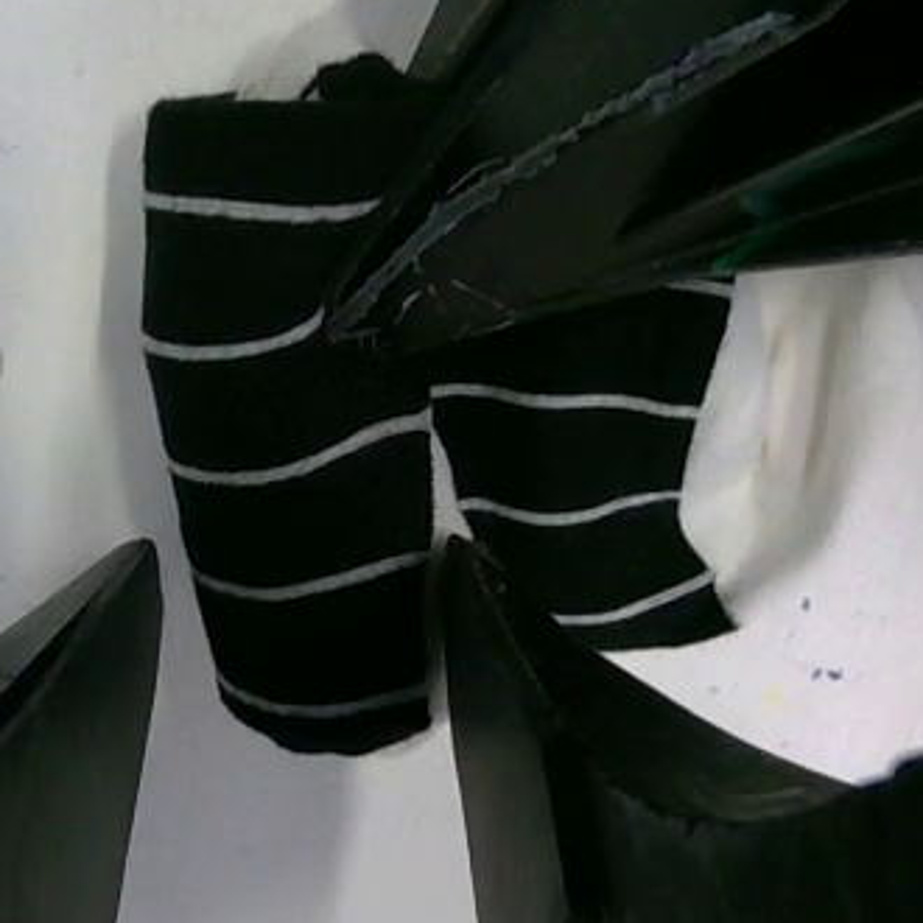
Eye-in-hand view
measured fingertip distance to the dark sock fabric at column 297, row 434 (millimeters) = 26
